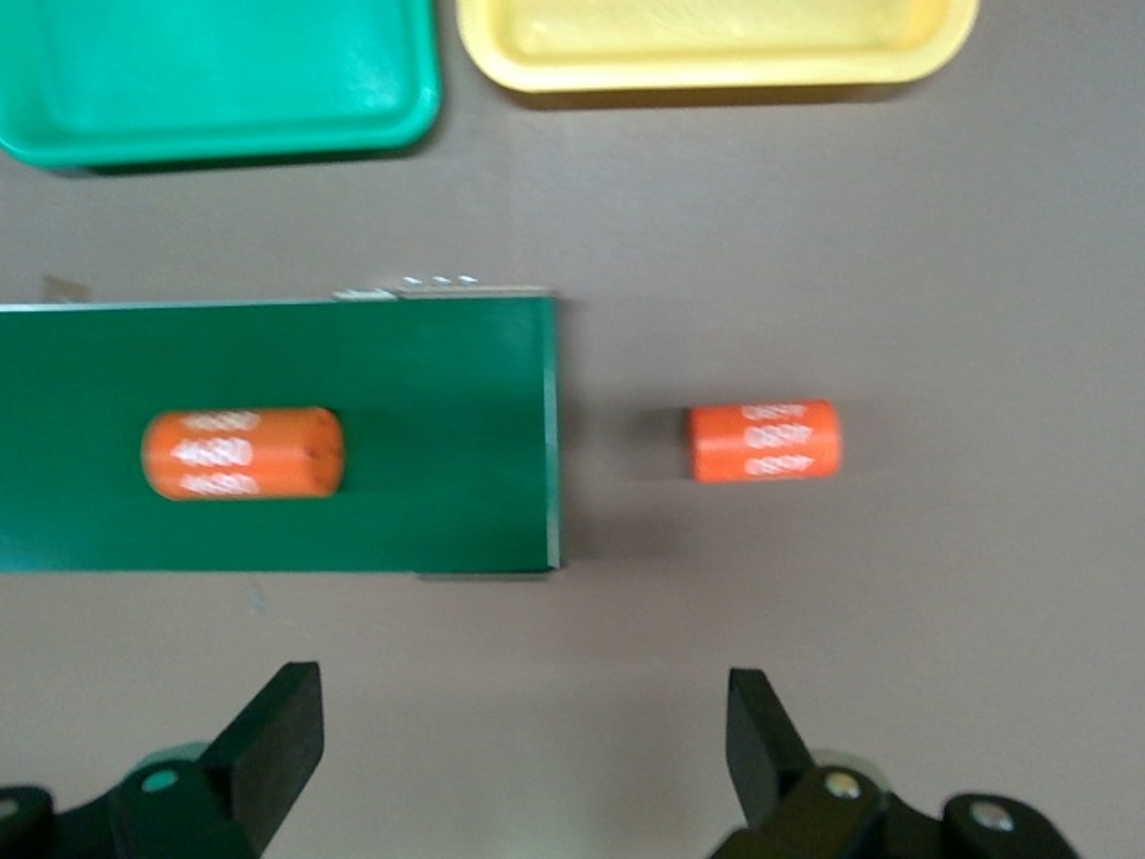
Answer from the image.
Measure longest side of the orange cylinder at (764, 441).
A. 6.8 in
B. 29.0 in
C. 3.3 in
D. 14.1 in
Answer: C
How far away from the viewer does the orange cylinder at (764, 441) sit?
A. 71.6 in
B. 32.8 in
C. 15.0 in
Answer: C
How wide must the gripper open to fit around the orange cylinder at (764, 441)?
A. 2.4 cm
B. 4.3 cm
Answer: B
